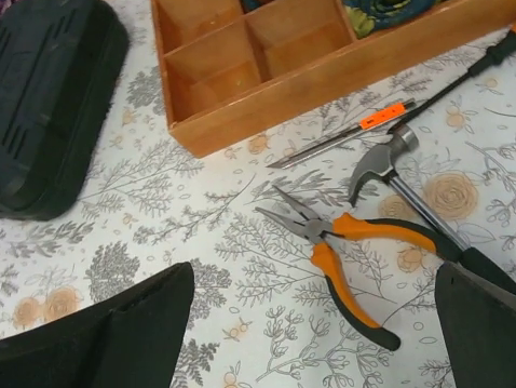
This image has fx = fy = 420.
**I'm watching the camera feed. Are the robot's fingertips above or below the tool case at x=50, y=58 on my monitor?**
The robot's fingertips appear below the tool case at x=50, y=58 in the image.

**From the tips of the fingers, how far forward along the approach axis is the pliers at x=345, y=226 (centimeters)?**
11.4 centimeters.

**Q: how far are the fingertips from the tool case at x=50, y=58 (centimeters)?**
Around 40.5 centimeters to the tool case at x=50, y=58.

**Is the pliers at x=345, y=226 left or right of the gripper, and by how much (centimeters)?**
That's 2.3 centimeters right.

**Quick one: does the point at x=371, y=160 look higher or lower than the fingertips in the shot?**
The point at x=371, y=160 is higher in the shot.

